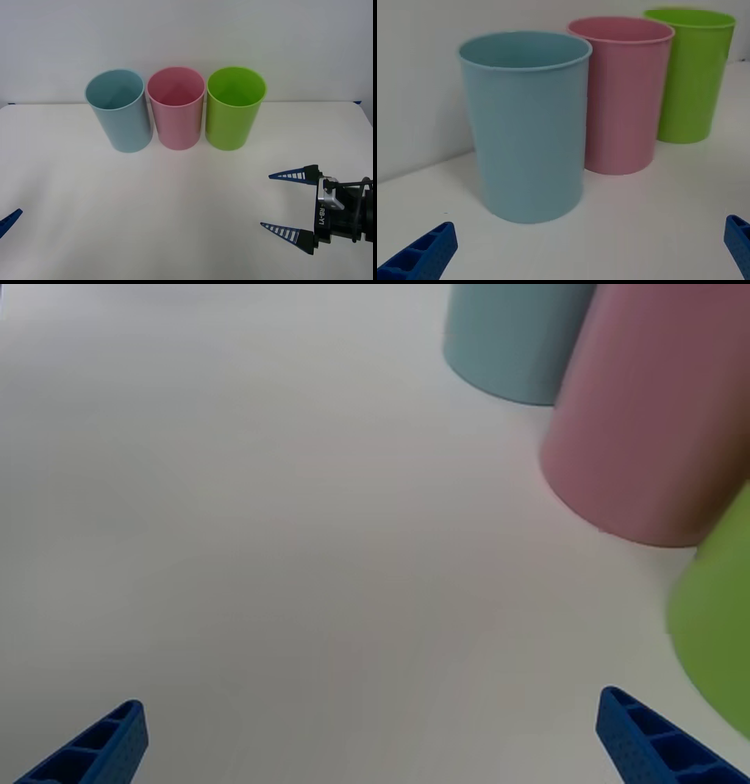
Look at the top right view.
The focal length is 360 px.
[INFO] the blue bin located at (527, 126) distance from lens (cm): 40.8
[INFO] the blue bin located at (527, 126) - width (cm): 14.2
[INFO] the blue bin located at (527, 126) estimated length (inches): 10.5
